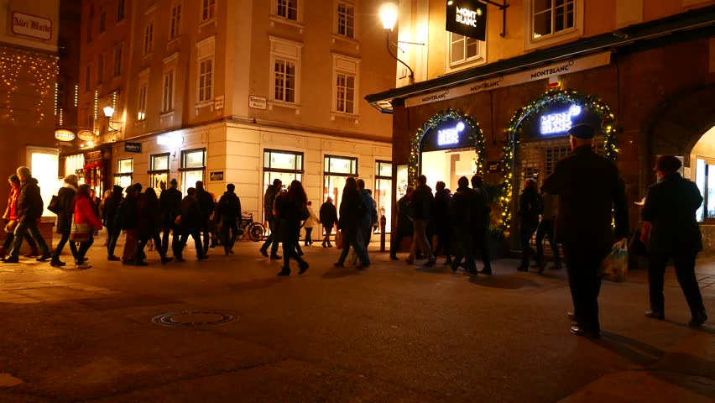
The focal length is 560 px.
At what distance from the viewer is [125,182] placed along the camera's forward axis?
3130 cm

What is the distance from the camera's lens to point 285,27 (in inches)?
953

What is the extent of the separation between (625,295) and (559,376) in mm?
4733

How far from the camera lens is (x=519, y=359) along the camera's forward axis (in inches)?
190

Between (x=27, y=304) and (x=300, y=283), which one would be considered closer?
(x=27, y=304)

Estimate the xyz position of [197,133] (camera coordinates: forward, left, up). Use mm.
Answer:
(24391, 6912, 2921)

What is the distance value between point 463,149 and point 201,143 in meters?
12.7

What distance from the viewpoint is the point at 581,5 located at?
1288 centimetres

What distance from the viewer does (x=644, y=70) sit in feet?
37.7

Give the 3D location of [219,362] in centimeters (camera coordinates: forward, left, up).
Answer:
(454, 111, -129)

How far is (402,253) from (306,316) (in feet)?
31.5

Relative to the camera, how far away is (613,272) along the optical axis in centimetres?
541

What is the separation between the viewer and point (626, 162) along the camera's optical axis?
38.4 ft

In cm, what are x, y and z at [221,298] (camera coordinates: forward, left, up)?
(775, 186, -133)

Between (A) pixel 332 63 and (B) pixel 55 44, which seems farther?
(A) pixel 332 63

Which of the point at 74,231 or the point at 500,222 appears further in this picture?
the point at 500,222

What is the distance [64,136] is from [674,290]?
24.8 m

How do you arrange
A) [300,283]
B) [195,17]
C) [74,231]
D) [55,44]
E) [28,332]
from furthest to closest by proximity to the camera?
[195,17] → [55,44] → [74,231] → [300,283] → [28,332]

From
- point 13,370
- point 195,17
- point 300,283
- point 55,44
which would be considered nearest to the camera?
point 13,370

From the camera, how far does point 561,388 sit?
4.11 meters

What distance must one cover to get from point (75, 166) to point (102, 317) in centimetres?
3604

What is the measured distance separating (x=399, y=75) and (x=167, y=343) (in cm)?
1425

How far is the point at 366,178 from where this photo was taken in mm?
27094
